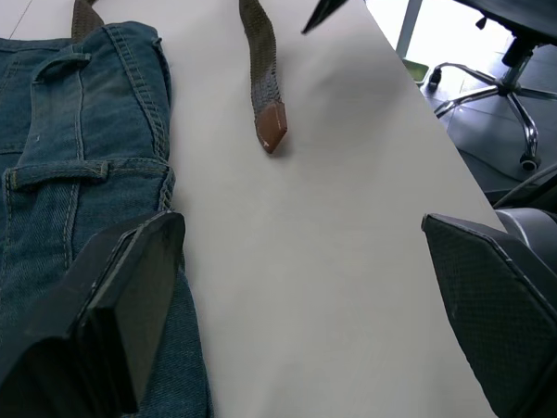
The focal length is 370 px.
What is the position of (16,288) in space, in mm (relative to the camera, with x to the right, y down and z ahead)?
(-141, 43, 196)

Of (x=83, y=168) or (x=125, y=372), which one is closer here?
(x=125, y=372)

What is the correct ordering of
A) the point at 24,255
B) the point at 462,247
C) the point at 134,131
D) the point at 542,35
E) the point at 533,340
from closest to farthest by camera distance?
the point at 533,340 → the point at 462,247 → the point at 24,255 → the point at 134,131 → the point at 542,35

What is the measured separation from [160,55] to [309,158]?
0.182 meters

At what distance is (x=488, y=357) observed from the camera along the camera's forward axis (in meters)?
0.072

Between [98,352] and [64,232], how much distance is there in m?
0.180

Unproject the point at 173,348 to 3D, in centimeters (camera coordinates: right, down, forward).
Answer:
(-5.2, 7.0, 18.2)

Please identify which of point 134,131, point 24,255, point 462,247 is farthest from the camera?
point 134,131

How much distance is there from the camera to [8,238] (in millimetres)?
217

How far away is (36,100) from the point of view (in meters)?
0.315

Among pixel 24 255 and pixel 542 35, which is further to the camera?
pixel 542 35

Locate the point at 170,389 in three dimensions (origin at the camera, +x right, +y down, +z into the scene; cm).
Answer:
(-5.0, 8.4, 16.9)

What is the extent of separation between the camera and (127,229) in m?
0.077

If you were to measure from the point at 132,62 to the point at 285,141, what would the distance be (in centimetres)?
15.3

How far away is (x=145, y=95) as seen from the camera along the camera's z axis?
0.980 ft

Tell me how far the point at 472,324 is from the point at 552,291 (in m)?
0.020

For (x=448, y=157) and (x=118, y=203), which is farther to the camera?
(x=448, y=157)

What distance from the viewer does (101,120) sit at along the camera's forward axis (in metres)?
0.278

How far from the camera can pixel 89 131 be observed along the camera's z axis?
271 millimetres

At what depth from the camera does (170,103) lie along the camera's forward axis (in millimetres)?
342

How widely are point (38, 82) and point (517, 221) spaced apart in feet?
1.544

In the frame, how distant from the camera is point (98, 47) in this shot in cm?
33.4
